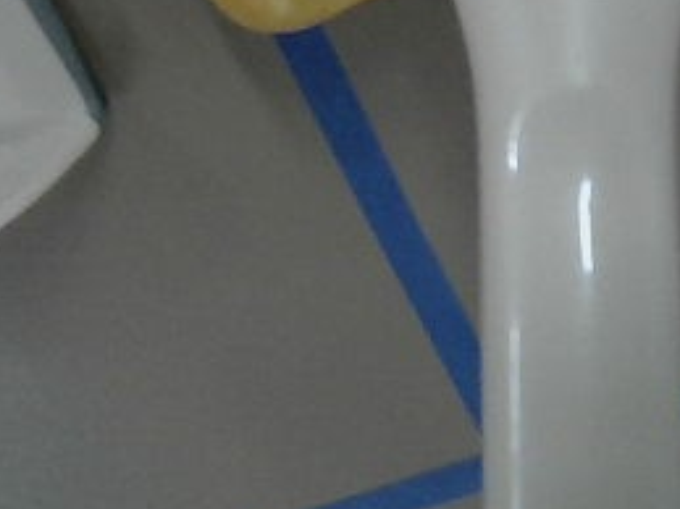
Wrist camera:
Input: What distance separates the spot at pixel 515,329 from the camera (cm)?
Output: Roughly 12.6 cm.
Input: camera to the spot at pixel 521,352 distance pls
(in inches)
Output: Roughly 4.9 in.
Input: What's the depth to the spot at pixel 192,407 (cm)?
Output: Roughly 28.8 cm.
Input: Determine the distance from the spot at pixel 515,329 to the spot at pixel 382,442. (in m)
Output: Roughly 0.165 m.
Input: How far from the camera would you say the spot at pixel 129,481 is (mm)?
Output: Roughly 301 mm.
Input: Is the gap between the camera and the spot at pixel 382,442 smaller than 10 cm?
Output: No.
